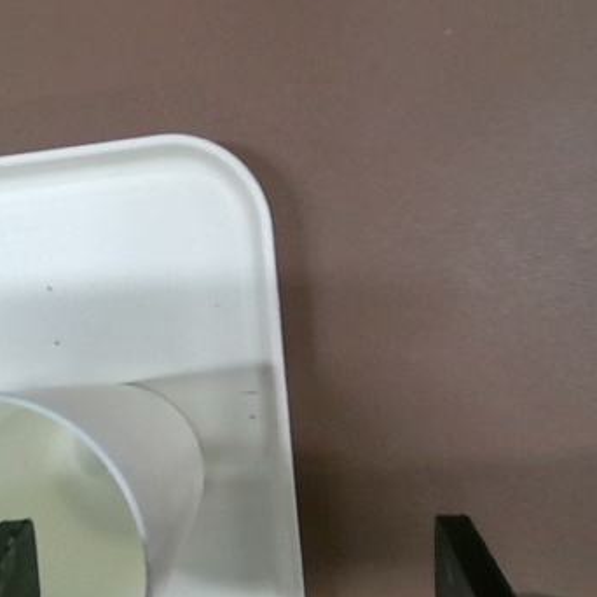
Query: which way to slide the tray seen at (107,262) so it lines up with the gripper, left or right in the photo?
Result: Right.
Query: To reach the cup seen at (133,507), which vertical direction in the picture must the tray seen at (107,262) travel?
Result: Down.
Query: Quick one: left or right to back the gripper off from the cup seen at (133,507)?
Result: Right.
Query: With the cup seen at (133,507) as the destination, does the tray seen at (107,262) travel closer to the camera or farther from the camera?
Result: Closer.
